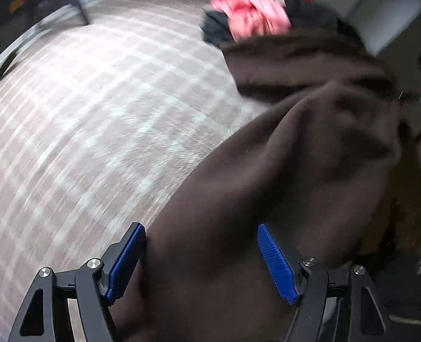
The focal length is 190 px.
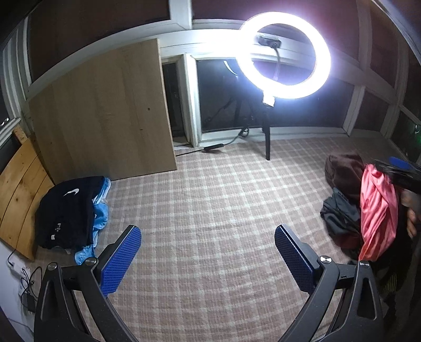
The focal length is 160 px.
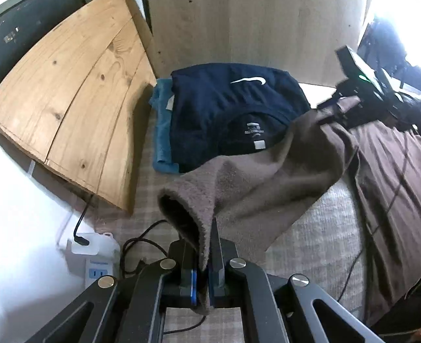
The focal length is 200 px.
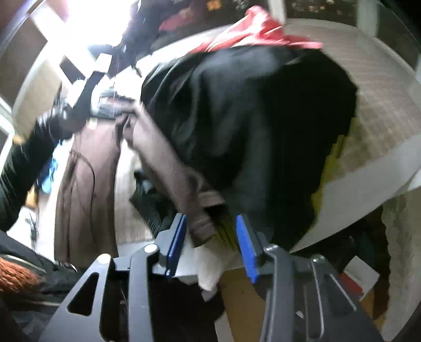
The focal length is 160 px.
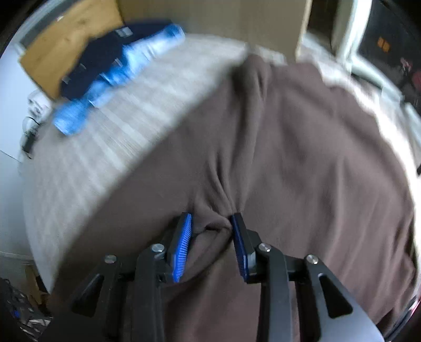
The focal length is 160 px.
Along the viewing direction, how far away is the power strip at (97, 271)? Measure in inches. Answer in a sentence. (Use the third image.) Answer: Relative to the camera, the power strip at (97, 271) sits at a depth of 9.4 in.
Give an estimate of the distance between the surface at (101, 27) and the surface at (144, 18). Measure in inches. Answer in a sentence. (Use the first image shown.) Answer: Measured point to point, the surface at (101, 27) and the surface at (144, 18) are 3.7 in apart.
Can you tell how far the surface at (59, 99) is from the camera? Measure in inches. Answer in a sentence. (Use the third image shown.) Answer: From where the picture was taken, the surface at (59, 99) is about 6.8 in away.
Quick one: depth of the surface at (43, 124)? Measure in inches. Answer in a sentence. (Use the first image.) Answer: From the lens, the surface at (43, 124) is about 6.9 in away.
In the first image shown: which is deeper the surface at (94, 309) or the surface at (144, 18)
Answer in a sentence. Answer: Seen from the camera, of the surface at (94, 309) and the surface at (144, 18) the further one is the surface at (144, 18).
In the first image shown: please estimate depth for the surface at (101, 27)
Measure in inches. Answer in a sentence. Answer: The surface at (101, 27) appears at a camera distance of 10.1 in.
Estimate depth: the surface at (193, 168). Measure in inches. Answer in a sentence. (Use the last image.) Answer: The camera is separated from the surface at (193, 168) by 5.4 in.
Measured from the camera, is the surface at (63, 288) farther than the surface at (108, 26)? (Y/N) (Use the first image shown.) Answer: N
